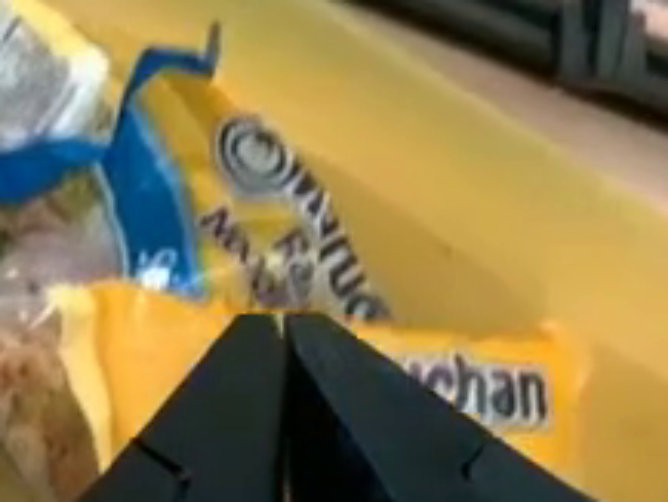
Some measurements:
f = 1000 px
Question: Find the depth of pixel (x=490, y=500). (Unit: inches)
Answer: 3 in.

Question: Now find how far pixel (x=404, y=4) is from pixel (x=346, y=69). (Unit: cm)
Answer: 6 cm.

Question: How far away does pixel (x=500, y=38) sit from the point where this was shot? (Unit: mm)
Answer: 312 mm.

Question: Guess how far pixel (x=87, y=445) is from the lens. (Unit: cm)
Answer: 21 cm.

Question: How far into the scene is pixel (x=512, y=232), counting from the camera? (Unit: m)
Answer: 0.29 m.

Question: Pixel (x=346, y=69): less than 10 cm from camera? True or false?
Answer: False.

